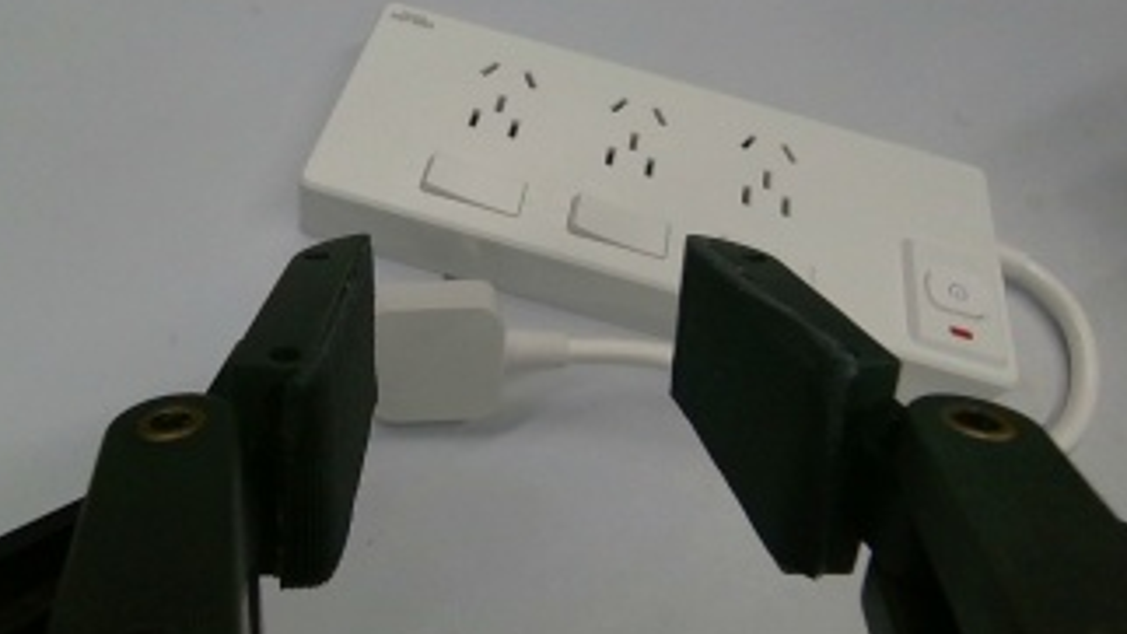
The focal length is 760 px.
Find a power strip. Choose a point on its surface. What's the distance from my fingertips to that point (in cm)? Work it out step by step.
Where the fingertips would meet: at (541, 341), depth ≈ 11.4 cm
Power strip: at (523, 162), depth ≈ 23.1 cm
Forward = object depth - fingertip depth = 23.1 - 11.4 = 11.7 cm
Right of the fingertips ≈ 0.5 cm
Down from the fingertips ≈ -4.7 cm
Total distance = sqrt(forward^2 + right^2 + down^2) = sqrt(11.7^2 + 0.5^2 + (-4.7)^2) = 12.6 cm
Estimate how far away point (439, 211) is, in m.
0.22
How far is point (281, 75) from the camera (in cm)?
27.1
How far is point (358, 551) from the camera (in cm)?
19.0
